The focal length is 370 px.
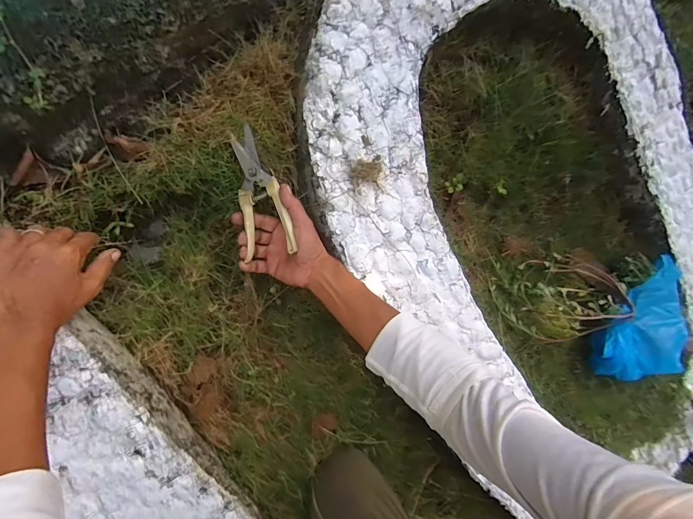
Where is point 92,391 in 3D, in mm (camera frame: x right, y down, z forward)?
(-273, 141, 395)

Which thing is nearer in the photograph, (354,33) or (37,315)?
(37,315)

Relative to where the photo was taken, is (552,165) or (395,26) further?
(552,165)

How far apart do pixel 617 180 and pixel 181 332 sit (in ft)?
2.878

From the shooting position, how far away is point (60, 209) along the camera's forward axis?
0.436m

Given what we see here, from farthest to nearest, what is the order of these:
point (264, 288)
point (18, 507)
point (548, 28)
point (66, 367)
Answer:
point (548, 28) → point (264, 288) → point (66, 367) → point (18, 507)

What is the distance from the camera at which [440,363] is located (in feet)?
1.238

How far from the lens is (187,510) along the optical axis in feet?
1.456

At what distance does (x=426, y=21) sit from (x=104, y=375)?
60.2 centimetres

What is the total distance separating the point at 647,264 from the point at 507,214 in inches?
12.12

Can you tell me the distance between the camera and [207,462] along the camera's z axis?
0.472 metres

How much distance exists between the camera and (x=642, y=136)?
0.712m

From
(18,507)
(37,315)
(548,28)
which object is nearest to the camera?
(18,507)

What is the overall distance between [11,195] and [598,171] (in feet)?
3.249

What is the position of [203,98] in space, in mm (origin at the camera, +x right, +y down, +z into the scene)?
(-186, -210, 479)

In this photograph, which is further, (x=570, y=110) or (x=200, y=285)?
(x=570, y=110)

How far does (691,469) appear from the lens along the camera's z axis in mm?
1051

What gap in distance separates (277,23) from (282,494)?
26.01 inches

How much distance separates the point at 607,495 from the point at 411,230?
35.5 centimetres

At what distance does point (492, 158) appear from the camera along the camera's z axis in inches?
29.45

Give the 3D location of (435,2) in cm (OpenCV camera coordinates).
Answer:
(12.4, -35.8, 51.2)

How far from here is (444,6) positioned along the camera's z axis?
1.699 ft

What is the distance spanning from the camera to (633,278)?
776 mm
